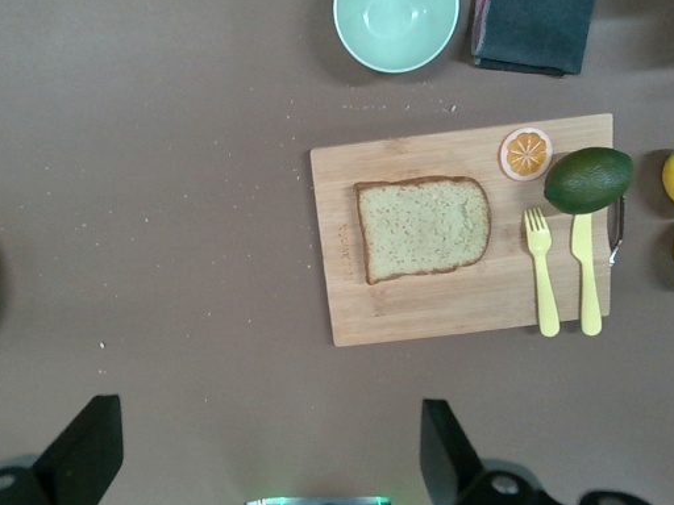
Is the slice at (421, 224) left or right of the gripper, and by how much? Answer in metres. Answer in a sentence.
For the fingers to line up with the slice at (421, 224), the hand should shift 0.14 metres to the right.
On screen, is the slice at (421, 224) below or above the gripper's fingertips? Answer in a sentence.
The slice at (421, 224) appears above the gripper's fingertips in the photo.
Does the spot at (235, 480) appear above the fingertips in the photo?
No.
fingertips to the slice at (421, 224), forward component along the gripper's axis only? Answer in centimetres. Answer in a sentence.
Along the tool axis, the slice at (421, 224) sits beyond the tool tip by 41 centimetres.
